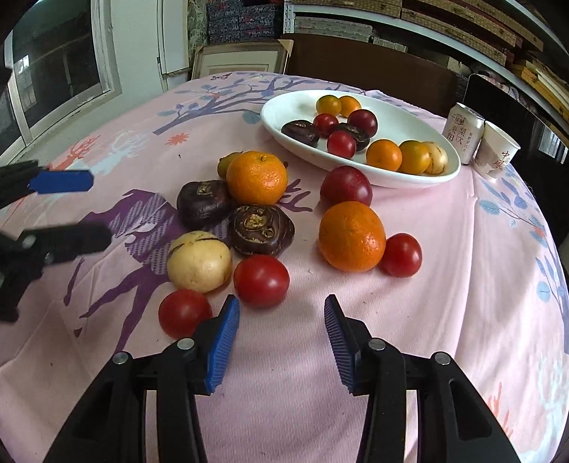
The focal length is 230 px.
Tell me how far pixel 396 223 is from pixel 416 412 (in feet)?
0.480

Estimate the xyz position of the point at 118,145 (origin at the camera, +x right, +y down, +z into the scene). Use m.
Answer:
(-0.253, -0.136, 0.266)

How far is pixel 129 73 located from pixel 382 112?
133.2 cm

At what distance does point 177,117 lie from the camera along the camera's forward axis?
12.57 inches

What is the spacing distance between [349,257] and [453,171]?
17.2 cm

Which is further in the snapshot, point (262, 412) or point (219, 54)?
point (219, 54)

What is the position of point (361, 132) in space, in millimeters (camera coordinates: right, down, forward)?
(86, -111, 230)

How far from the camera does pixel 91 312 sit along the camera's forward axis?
0.374 ft

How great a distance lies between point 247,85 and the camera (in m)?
0.431

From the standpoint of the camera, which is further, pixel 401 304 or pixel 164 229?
pixel 164 229

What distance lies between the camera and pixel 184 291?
0.110m

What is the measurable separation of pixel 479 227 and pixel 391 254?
0.488 feet

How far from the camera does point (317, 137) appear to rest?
0.750 ft

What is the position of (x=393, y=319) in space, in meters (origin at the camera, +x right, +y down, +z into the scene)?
(0.069, 0.054, 0.125)

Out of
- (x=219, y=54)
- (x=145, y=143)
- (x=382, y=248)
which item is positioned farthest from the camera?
(x=219, y=54)

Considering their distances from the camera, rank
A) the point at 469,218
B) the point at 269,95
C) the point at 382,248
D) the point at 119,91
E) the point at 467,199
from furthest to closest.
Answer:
the point at 119,91 > the point at 269,95 > the point at 467,199 > the point at 469,218 > the point at 382,248

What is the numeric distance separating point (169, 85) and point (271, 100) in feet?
4.356

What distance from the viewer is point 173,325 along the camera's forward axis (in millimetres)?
99

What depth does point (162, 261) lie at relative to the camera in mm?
147

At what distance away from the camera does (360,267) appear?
130 mm

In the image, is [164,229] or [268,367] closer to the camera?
[268,367]

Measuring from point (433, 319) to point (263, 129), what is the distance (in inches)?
10.89

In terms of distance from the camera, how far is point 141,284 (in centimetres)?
13.4
